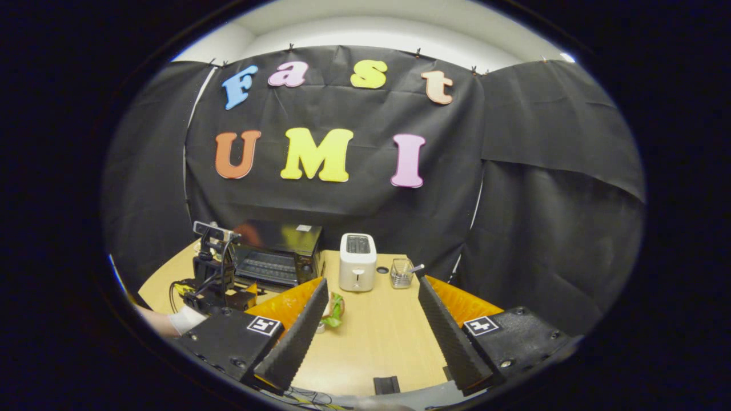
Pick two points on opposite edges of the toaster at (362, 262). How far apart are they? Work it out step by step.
Physical span ≈ 11.7 cm
Edge pixels: (340, 262), (376, 263)
Apparent span = √((376 - 340)² + (263 - 262)²) = 36 px
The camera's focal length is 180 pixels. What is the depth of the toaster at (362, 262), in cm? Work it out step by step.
Distance from the camera = focal length × physical span / apparent span = 180 × 11.7 / 36 = 58.5 cm
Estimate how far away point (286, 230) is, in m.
0.62
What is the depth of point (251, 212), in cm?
91.5
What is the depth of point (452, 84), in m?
0.79
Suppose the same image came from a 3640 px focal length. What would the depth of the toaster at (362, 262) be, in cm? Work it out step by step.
Distance from the camera = focal length × physical span / apparent span = 3640 × 11.7 / 36 = 1183.0 cm
